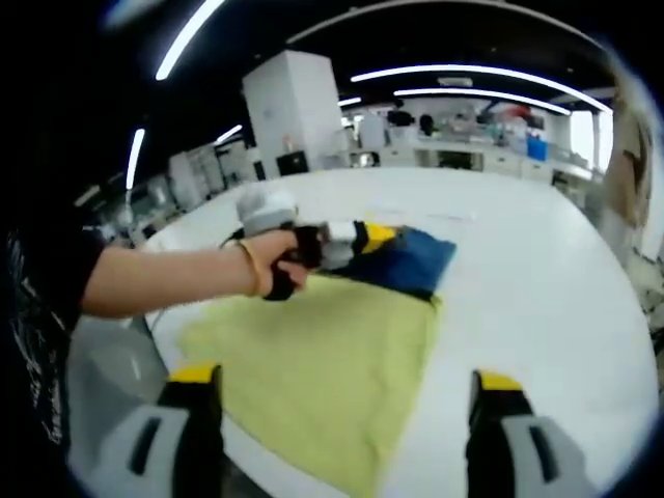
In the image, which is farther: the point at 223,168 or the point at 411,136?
the point at 223,168

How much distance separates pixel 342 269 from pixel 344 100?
6309mm

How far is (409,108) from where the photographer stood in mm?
4779

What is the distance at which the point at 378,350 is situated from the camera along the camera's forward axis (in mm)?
222

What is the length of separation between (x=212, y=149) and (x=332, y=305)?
6.339 metres

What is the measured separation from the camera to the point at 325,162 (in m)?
2.787

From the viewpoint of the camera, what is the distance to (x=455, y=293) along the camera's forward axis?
26.8 cm

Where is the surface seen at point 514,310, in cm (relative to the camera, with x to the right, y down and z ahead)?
(22.4, 5.6, 21.4)

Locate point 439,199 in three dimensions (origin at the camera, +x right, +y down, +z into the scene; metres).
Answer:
(0.283, -0.195, 0.564)

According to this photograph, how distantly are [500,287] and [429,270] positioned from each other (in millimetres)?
115

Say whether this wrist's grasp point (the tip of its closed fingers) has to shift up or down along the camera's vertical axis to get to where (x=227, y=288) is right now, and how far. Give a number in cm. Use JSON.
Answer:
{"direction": "up", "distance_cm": 3.5}

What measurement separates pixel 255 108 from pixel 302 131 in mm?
939

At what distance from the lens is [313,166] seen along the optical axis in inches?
104.64

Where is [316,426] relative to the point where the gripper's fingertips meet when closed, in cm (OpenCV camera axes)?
(-3.3, 9.0, 3.3)

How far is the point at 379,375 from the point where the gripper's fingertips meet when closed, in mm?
90

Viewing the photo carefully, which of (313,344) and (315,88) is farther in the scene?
(315,88)

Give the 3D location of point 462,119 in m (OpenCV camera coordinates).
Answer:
(3.136, -3.829, 4.053)

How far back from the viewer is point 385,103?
470.8 centimetres

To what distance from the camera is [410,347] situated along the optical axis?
0.215m

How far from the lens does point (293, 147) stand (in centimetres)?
255.4

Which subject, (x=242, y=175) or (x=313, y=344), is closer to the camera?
(x=313, y=344)

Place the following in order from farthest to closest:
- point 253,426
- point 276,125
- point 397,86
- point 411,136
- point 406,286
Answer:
point 397,86 > point 276,125 > point 411,136 > point 406,286 > point 253,426

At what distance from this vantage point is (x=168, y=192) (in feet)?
12.728

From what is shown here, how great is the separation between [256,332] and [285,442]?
6.23 inches

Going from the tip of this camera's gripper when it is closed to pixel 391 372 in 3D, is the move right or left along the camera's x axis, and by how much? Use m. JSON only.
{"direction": "right", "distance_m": 0.039}

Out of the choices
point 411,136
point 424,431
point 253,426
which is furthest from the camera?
point 411,136

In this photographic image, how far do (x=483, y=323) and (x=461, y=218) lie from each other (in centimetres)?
31.4
